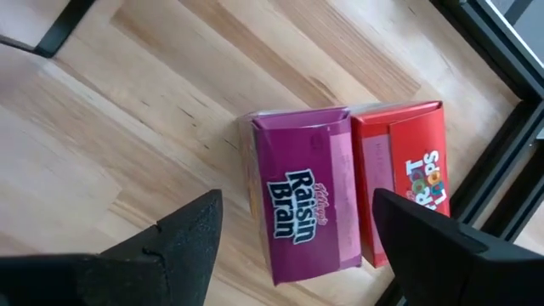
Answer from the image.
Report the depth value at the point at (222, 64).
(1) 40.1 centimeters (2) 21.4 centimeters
2
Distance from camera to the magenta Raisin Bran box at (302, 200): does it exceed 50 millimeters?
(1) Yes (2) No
1
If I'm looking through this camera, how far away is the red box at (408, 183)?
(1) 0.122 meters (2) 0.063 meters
1
